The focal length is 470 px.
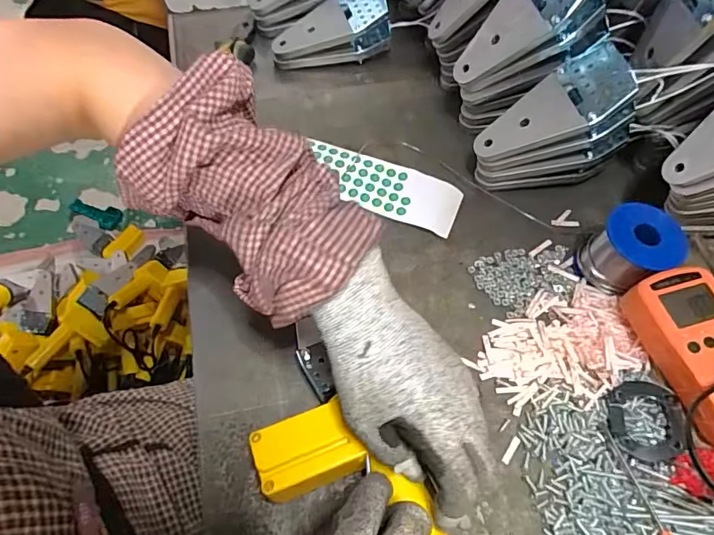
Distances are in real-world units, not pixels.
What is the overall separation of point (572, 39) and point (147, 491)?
583 millimetres

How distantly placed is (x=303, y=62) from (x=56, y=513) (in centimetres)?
48.9

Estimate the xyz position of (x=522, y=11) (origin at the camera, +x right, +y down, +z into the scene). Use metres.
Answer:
(0.151, -0.234, 0.426)

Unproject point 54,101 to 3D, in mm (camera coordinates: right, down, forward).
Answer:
(-167, -92, 258)

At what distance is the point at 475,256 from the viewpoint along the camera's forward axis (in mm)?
444

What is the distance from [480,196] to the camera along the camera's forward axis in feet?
1.56

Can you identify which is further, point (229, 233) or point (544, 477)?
point (544, 477)

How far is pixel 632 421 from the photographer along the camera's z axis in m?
0.36

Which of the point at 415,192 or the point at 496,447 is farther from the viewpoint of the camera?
the point at 415,192

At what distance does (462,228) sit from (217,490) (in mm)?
311

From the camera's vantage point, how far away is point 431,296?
42.6 cm

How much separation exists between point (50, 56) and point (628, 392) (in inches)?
17.70

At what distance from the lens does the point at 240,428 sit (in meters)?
0.36

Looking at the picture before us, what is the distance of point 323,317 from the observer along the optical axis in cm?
27.7

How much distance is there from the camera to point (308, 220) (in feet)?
0.86

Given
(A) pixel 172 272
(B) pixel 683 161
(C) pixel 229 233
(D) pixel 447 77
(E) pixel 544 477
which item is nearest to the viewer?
(C) pixel 229 233

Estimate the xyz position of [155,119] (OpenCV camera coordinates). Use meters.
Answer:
(-0.111, -0.082, 0.258)

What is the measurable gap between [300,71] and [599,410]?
0.48 meters

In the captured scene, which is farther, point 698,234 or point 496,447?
point 698,234

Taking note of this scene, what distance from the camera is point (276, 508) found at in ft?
1.12

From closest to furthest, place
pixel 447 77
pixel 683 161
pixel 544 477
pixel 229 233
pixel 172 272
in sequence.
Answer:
pixel 229 233
pixel 544 477
pixel 683 161
pixel 447 77
pixel 172 272

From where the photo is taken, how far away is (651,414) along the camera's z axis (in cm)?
36.3

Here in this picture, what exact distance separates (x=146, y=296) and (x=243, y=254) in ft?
2.83
